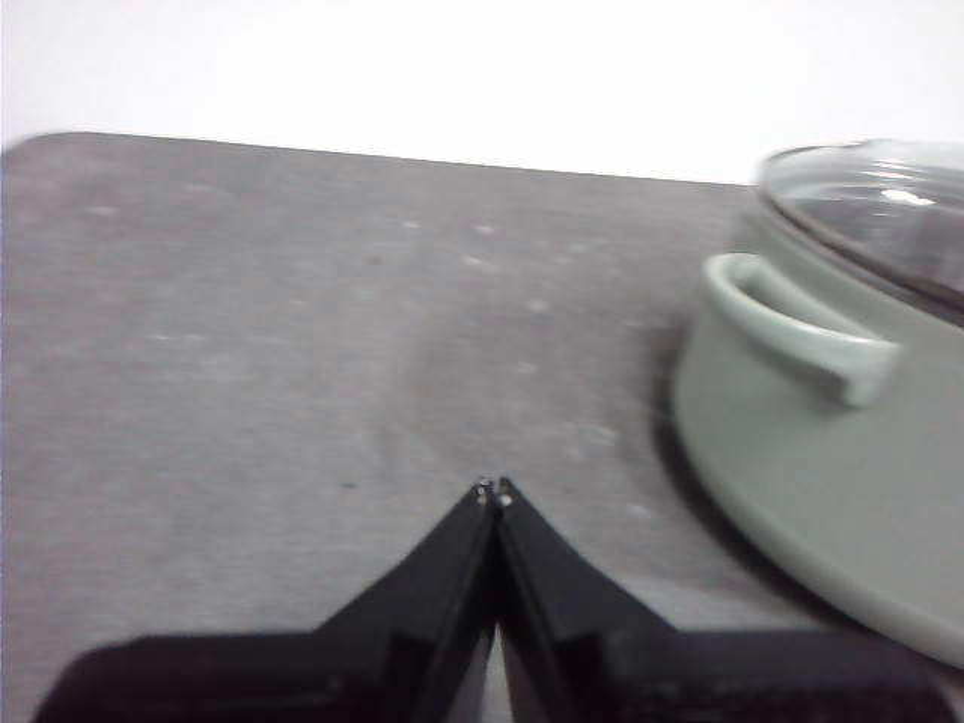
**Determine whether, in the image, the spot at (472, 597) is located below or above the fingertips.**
below

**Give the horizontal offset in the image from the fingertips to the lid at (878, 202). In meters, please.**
right: 0.20

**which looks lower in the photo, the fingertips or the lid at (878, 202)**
the fingertips

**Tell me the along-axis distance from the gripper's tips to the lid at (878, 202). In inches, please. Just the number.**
9

